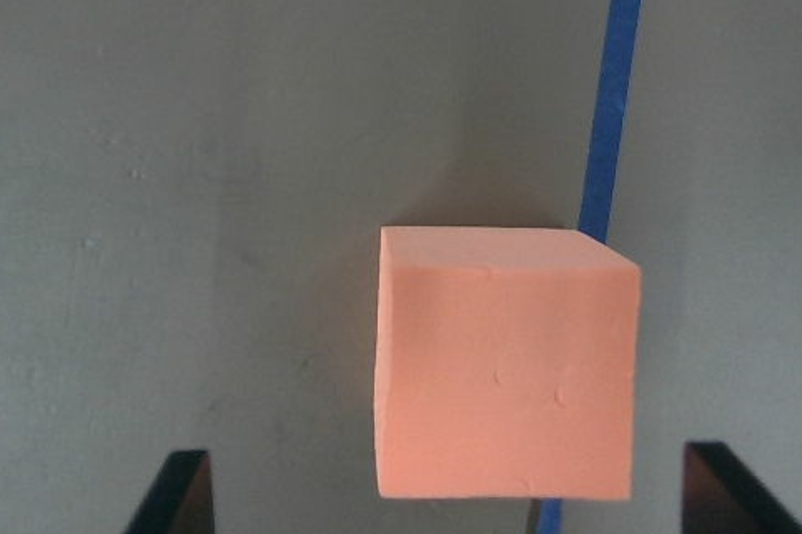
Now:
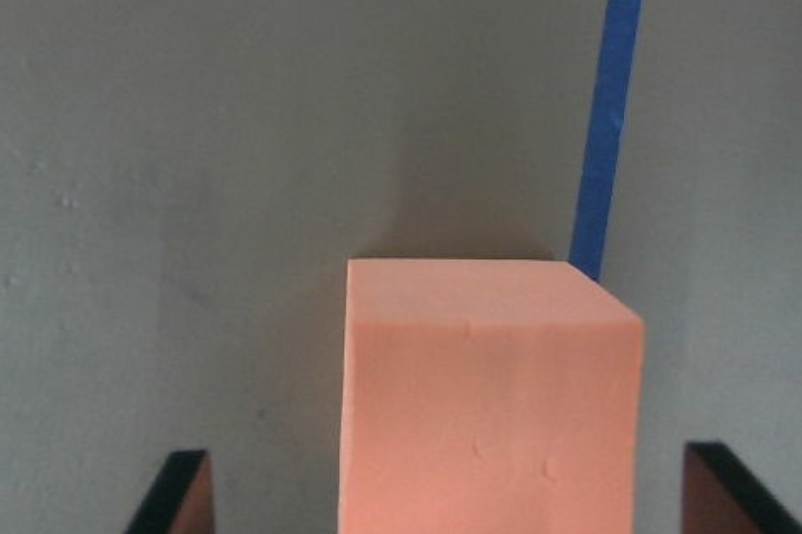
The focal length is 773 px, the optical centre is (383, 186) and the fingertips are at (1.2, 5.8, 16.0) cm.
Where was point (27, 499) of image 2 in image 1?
[97, 438]
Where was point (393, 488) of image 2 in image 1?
[425, 410]
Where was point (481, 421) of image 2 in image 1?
[501, 353]
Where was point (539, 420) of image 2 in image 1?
[551, 353]
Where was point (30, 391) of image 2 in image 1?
[102, 341]
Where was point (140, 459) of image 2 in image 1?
[197, 404]
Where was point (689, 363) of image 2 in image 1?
[687, 323]
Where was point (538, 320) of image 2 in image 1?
[550, 267]
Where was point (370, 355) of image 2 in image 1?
[405, 294]
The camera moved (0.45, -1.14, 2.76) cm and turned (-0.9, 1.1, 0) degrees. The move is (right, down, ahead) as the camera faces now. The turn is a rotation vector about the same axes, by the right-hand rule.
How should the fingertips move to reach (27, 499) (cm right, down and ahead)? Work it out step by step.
Same point in image 1: (97, 438)
Lens distortion: small
Corrected for the turn = (97, 438) rotated by (0.9, -1.1, 0) degrees = (81, 426)
Shift in y = 426 - 499 = -73 px
Pixels from centre = 426 - 186 = 240 px
Depth = (focal length * move down - pixels from centre * move ahead) / shift = (773 * (-1.14) - 240 * 2.76) / (-73) = (-881.22 - 662.4) / (-73) = -1543.62 / (-73) = 21.1 cm
Right of the camera = (x - centre x) * depth / focal length = (27 - 383) * 21.1 / 773 = -9.7 cm
Down from the camera = (y - centre y) * depth / focal length = (499 - 186) * 21.1 / 773 = 8.5 cm
Offset = (right, down, depth) - fingertips = (-9.7, 8.5, 21.1) - (1.2, 5.8, 16.0) = (-10.9, 2.7, 5.1) cm
Is that point where the fingertips would close? no
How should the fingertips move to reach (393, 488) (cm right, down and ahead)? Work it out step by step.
Same point in image 1: (425, 410)
Lens distortion: small
Corrected for the turn = (425, 410) rotated by (0.9, -1.1, 0) degrees = (410, 397)
Shift in y = 397 - 488 = -91 px
Pixels from centre = 397 - 186 = 211 px
Depth = (focal length * move down - pixels from centre * move ahead) / shift = (773 * (-1.14) - 211 * 2.76) / (-91) = (-881.22 - 582.36) / (-91) = -1463.58 / (-91) = 16.1 cm
Right of the camera = (x - centre x) * depth / focal length = (393 - 383) * 16.1 / 773 = 0.2 cm
Down from the camera = (y - centre y) * depth / focal length = (488 - 186) * 16.1 / 773 = 6.3 cm
Offset = (right, down, depth) - fingertips = (0.2, 6.3, 16.1) - (1.2, 5.8, 16.0) = (-1.0, 0.5, 0.1) cm
Is that point where the fingertips would close? yes
